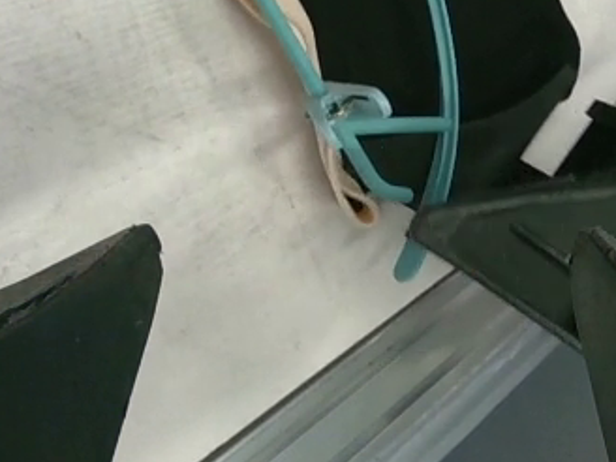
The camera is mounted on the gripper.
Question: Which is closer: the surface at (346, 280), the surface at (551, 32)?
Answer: The surface at (346, 280).

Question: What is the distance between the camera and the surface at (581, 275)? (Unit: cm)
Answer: 14.1cm.

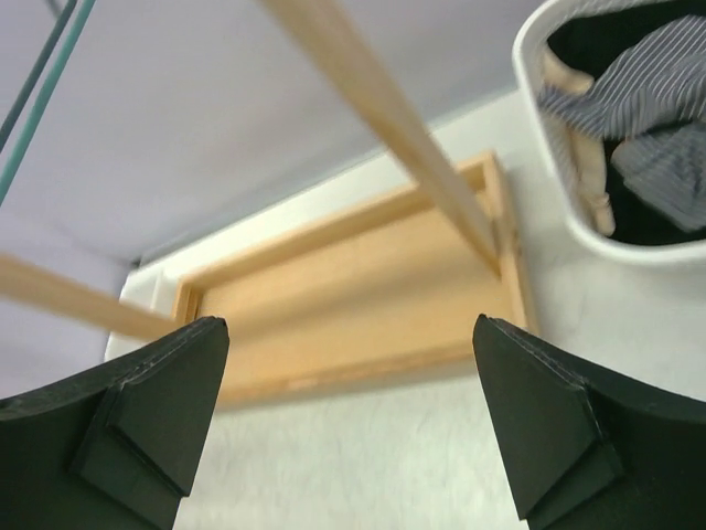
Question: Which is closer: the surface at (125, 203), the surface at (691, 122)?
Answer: The surface at (691, 122).

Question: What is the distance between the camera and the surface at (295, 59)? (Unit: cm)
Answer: 58.5cm.

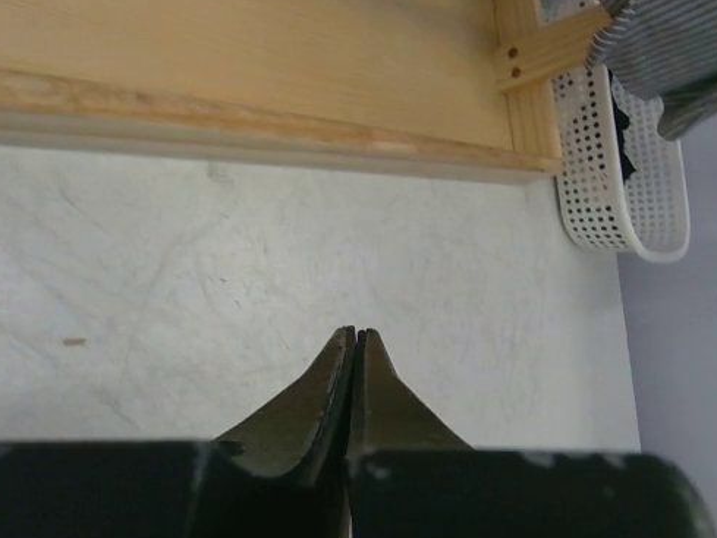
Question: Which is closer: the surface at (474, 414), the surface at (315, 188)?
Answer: The surface at (315, 188).

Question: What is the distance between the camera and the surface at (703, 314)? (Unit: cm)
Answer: 76.9cm.

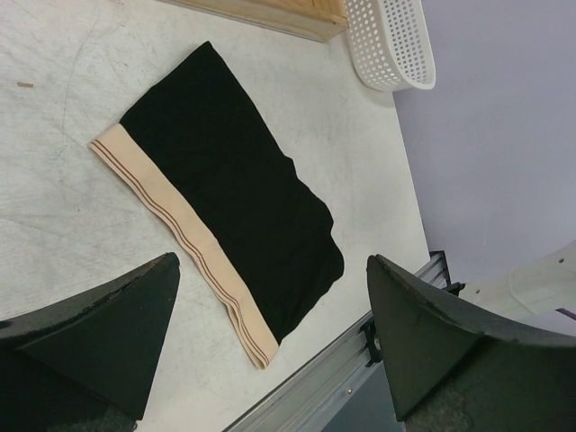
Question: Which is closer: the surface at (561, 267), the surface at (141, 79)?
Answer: The surface at (141, 79).

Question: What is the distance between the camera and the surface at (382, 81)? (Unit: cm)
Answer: 66.5cm.

